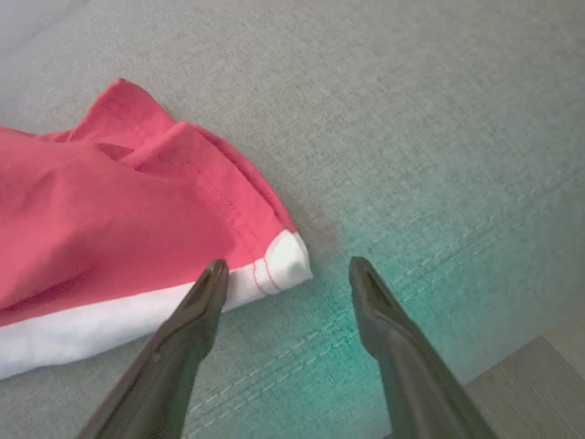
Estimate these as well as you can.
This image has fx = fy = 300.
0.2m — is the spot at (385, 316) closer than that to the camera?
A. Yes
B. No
A. Yes
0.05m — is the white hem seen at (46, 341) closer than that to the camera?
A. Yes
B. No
B. No
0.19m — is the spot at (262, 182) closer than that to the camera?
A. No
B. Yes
B. Yes
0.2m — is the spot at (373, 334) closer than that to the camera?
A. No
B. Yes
B. Yes
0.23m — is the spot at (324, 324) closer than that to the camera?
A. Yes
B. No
A. Yes
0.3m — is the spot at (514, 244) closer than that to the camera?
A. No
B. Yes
B. Yes
